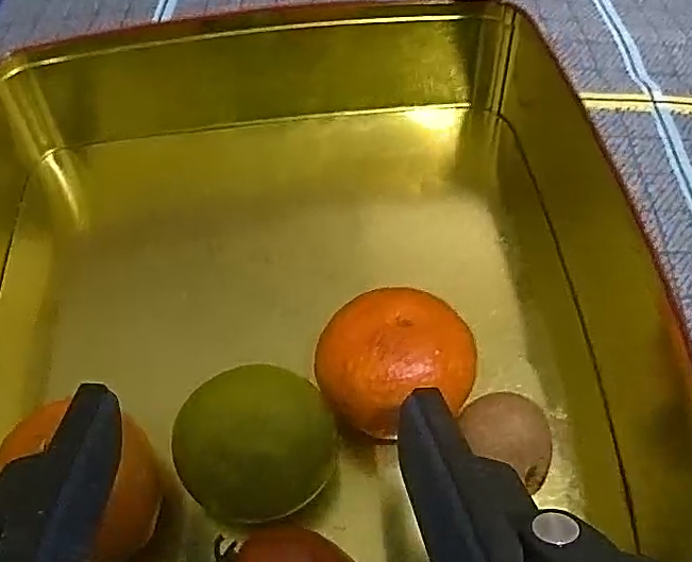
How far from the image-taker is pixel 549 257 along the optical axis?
195 millimetres

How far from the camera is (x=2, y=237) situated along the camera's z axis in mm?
189

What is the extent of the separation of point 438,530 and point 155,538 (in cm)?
8.9

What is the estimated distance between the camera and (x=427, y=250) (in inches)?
7.77

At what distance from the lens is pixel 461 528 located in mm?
83

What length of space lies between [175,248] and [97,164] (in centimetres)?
5.1

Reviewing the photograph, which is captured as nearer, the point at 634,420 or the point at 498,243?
the point at 634,420

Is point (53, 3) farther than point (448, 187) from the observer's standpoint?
Yes

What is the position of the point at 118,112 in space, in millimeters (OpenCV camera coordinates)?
(-78, -58, 209)

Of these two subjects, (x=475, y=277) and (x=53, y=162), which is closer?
(x=475, y=277)

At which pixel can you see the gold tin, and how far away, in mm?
(254,64), 203 mm

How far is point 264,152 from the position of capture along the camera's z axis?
219mm

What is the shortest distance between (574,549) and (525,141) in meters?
0.16

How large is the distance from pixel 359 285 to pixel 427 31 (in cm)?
8.5

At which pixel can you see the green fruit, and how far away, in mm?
[254,443], 133 mm

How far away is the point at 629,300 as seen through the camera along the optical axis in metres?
0.15

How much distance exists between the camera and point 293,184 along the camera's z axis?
212 millimetres

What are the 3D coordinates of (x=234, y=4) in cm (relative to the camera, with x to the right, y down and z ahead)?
(-4.9, -12.6, 27.6)

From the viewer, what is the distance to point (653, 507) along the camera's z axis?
0.14m
